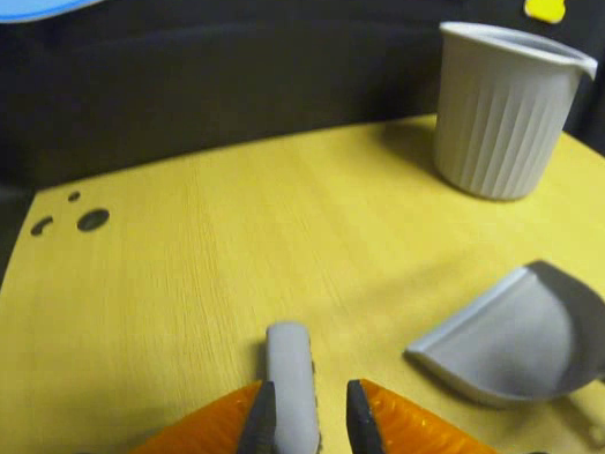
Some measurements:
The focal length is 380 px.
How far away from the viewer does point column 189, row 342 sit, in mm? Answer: 304
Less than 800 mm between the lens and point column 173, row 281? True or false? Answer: True
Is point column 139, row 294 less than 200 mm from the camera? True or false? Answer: False
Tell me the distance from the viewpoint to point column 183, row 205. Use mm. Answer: 445
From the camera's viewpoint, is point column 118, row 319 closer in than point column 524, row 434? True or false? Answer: False
